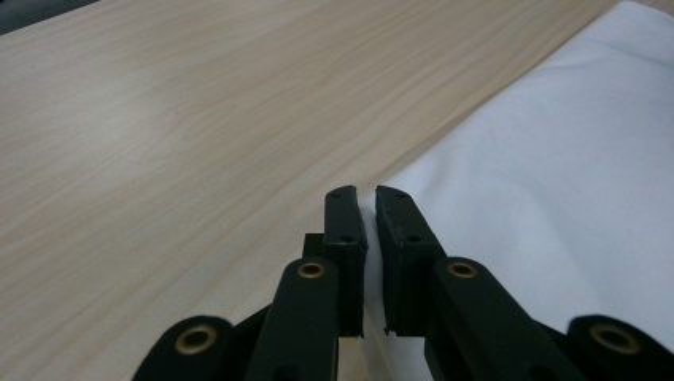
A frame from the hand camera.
The spot at x=372, y=213 lies at roughly 116 millimeters from the camera.
Out of the spot at x=331, y=54 and the spot at x=491, y=170, closest to the camera is the spot at x=491, y=170.
Comparing how far the spot at x=58, y=26 and the spot at x=78, y=264 are from the camera, the nearer is the spot at x=78, y=264.
Looking through the camera, the spot at x=601, y=267 is about 153 millimeters away.
The estimated depth of the spot at x=293, y=234 from the camera is 166 millimeters.
As the crow flies, the spot at x=58, y=26 to the spot at x=293, y=234 is 245 millimeters.
